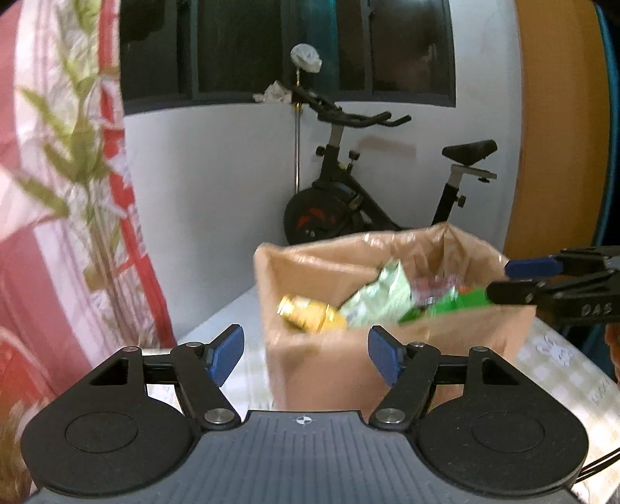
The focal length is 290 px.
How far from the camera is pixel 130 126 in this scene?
0.787m

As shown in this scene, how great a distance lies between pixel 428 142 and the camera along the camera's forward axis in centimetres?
122.2

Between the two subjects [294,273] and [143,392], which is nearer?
[143,392]

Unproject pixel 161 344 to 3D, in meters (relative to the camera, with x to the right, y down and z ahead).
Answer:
(-0.396, 0.226, 0.705)

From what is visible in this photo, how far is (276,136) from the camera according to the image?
145.0 cm

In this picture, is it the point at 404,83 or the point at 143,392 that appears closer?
the point at 143,392

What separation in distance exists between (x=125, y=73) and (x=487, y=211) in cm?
172.4

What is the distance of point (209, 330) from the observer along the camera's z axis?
1.267 m

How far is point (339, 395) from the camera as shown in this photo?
22.3cm

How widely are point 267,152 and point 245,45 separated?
0.685 metres

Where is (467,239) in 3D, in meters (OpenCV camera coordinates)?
(0.227, -0.032, 0.360)

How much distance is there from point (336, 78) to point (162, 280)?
4.896 feet

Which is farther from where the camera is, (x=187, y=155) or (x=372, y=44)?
(x=372, y=44)

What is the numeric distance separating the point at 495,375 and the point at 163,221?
113.1 centimetres

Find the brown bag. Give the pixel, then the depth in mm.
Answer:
[341,361], 203 mm

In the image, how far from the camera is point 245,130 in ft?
4.148

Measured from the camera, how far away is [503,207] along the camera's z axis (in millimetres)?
1120

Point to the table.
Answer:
[554,349]

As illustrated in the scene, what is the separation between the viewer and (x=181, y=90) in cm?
107.6
